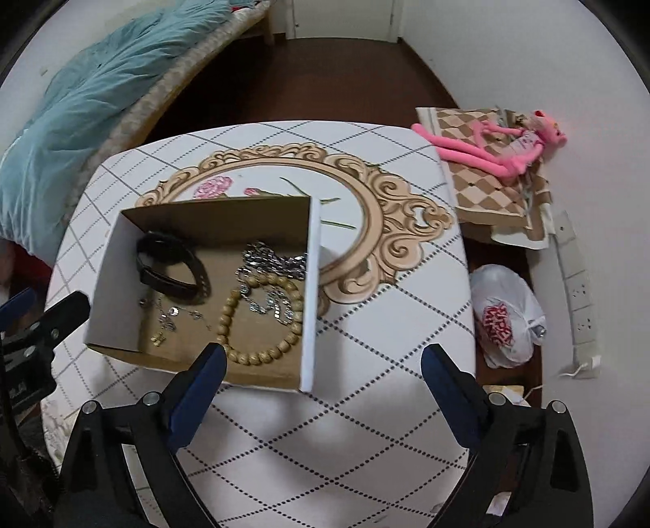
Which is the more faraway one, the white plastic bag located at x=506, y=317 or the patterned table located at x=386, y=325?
That's the white plastic bag.

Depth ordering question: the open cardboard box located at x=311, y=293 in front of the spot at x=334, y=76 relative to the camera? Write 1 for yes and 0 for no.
1

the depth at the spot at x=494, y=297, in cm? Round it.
Roughly 52 centimetres.

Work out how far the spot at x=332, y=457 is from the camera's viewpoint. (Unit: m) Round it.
0.16 metres, roughly.

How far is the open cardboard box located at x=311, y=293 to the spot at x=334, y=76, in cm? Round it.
Roughly 147 centimetres.

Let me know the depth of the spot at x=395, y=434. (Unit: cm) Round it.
Around 17 centimetres.

